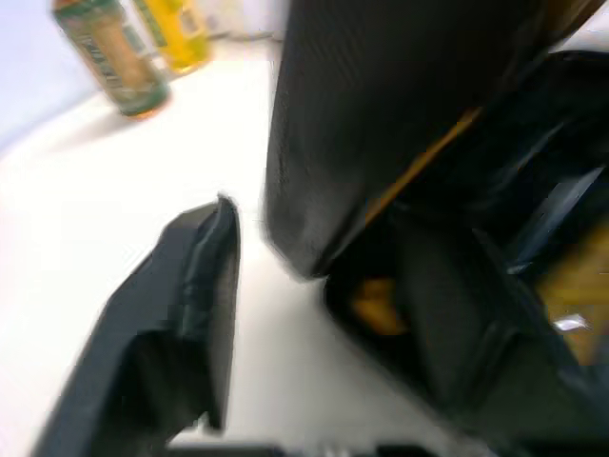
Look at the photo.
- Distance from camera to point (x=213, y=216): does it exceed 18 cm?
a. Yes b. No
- b
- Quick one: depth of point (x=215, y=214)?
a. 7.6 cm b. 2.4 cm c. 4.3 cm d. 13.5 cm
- a
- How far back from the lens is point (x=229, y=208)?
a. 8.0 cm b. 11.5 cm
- a
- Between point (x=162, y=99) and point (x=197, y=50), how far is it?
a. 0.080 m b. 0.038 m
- a
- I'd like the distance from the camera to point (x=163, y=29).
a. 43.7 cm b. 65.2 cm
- a
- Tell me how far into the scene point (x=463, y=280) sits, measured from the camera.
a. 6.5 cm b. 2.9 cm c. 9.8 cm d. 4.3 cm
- a
